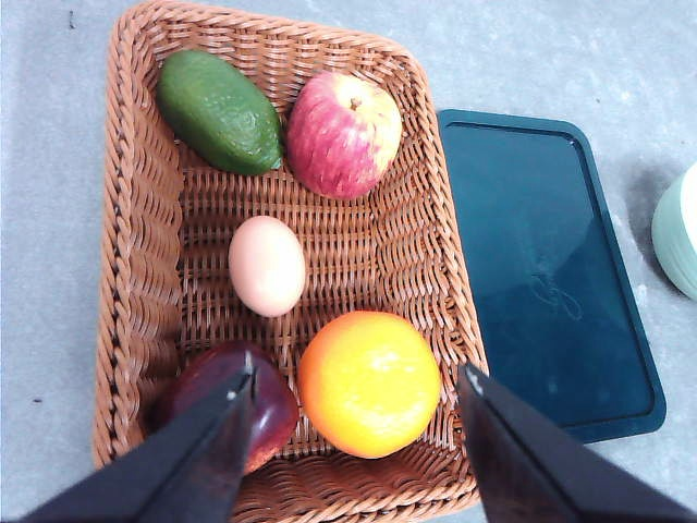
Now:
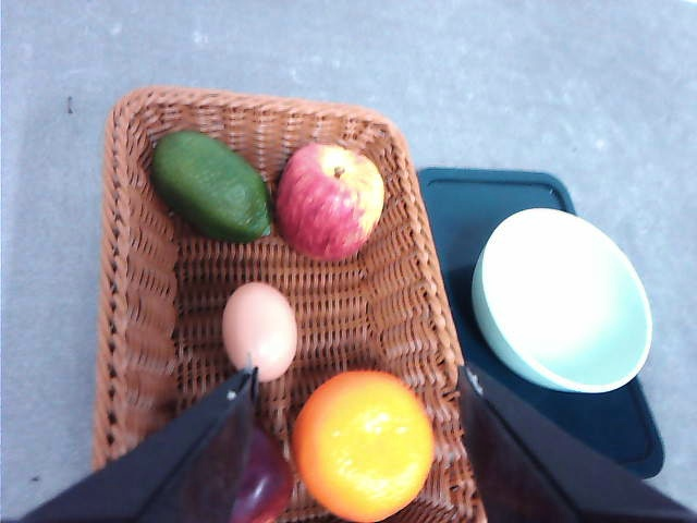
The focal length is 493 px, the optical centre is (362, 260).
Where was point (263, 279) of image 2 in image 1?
[271, 214]
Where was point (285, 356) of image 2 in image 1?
[293, 294]
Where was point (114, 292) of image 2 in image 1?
[118, 215]
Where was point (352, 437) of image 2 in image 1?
[359, 374]
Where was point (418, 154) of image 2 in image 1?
[437, 94]
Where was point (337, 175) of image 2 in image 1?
[353, 107]
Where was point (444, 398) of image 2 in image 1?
[452, 342]
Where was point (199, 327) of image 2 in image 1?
[205, 259]
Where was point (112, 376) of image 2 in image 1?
[115, 300]
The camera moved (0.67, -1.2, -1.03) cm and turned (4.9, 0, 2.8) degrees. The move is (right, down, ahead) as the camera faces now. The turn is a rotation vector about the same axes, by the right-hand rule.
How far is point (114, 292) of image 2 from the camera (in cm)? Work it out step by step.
Match in image 1: (118, 215)
Lens distortion: small
With the camera's turn undone = (118, 215) rotated by (-4.9, 0, -2.8) degrees = (118, 269)
Disparity in y = 269 - 292 = -23 px
Pixels from centre = 269 - 260 = 9 px
Depth = (focal length × move down - pixels from centre × move ahead) / disparity = (493 × (-1.2) - 9 × (-1.03)) / (-23) = (-591.6 - (-9.27)) / (-23) = -582.33 / (-23) = 25.3 cm
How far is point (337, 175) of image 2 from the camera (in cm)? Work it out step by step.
Match in image 1: (353, 107)
Lens distortion: small
With the camera's turn undone = (353, 107) rotated by (-4.9, 0, -2.8) degrees = (347, 153)
Disparity in y = 153 - 175 = -22 px
Pixels from centre = 153 - 260 = -107 px
Depth = (focal length × move down - pixels from centre × move ahead) / disparity = (493 × (-1.2) - (-107) × (-1.03)) / (-22) = (-591.6 - 110.21) / (-22) = -701.81 / (-22) = 31.9 cm
